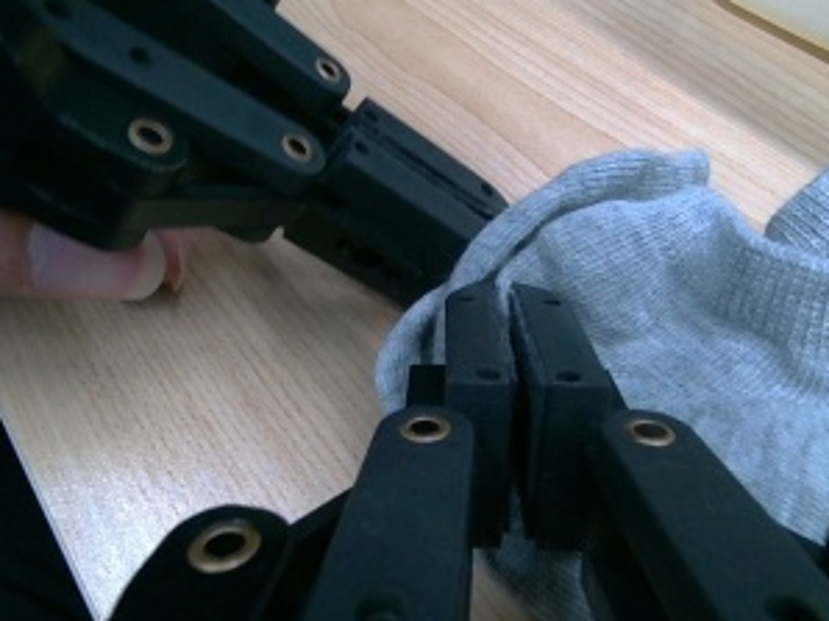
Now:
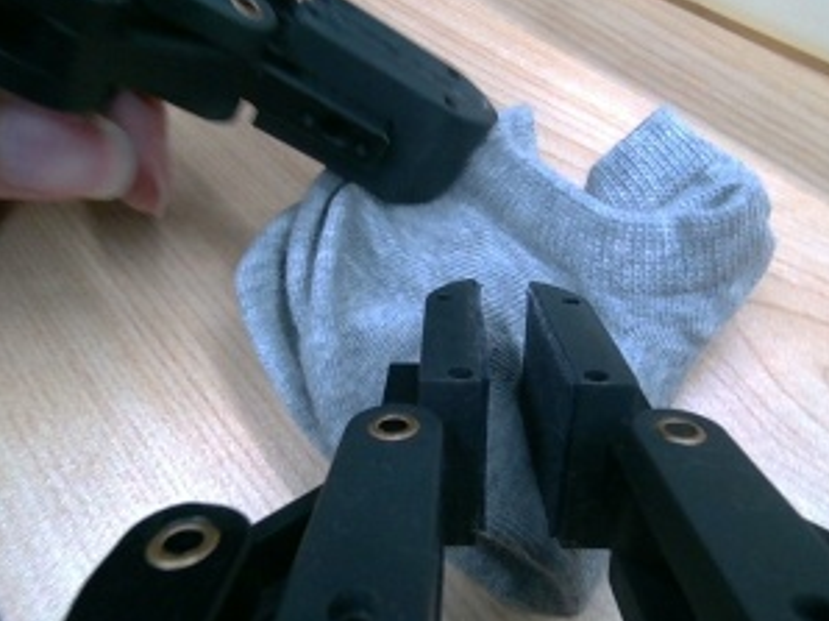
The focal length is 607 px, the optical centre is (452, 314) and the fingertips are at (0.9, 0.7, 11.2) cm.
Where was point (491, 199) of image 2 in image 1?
[659, 267]
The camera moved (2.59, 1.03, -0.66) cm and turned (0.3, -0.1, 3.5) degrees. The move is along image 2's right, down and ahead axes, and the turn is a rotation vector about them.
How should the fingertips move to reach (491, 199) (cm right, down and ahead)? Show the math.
In image 1: (659, 267)
Lens distortion: small
With the camera's turn undone = (659, 267) rotated by (-0.3, 0.1, -3.5) degrees = (657, 258)
Disparity in x = 657 - 491 = 166 px
Pixels from centre = 657 - 452 = 205 px
Depth = (focal length * move right - pixels from centre * move ahead) / disparity = (607 * 2.59 - 205 * (-0.66)) / 166 = (1572.13 - (-135.3)) / 166 = 1707.43 / 166 = 10.3 cm
Right of the camera = (x - centre x) * depth / focal length = (491 - 452) * 10.3 / 607 = 0.7 cm
Down from the camera = (y - centre y) * depth / focal length = (199 - 314) * 10.3 / 607 = -2.0 cm
From the fingertips = (right, down, depth) - fingertips = (0.7, -2.0, 10.3) - (0.9, 0.7, 11.2) = (-0.2, -2.7, -0.9) cm
Is that point where the fingertips would close? no
